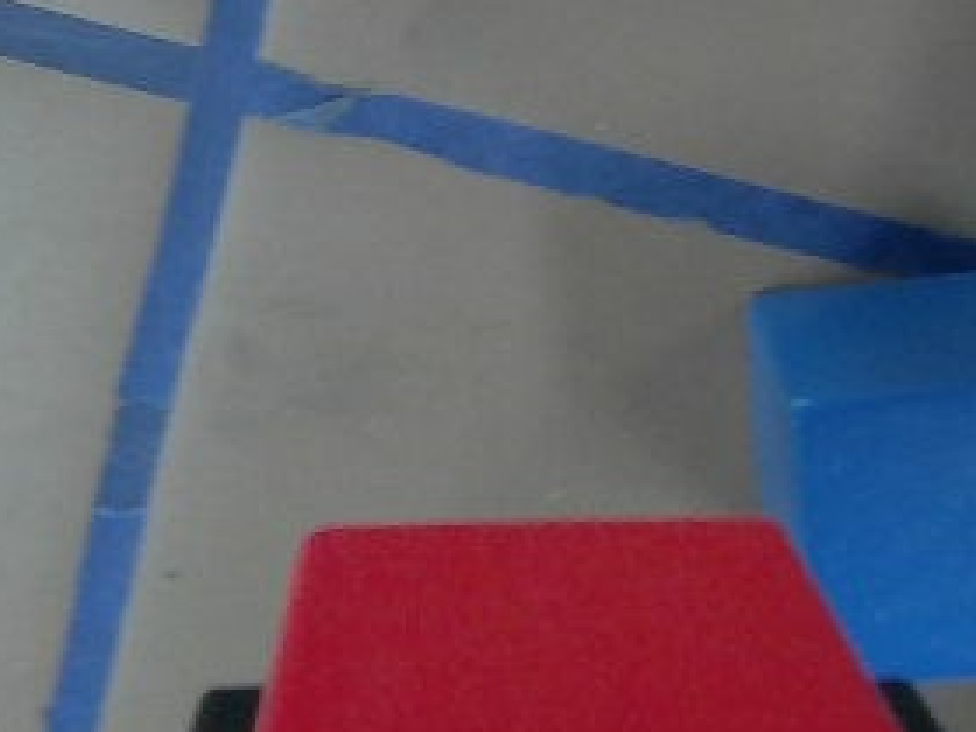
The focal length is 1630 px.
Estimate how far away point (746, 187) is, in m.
0.279
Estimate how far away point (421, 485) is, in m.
0.296
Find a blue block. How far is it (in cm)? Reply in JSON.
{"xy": [935, 415], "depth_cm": 23.4}
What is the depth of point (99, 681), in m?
0.309
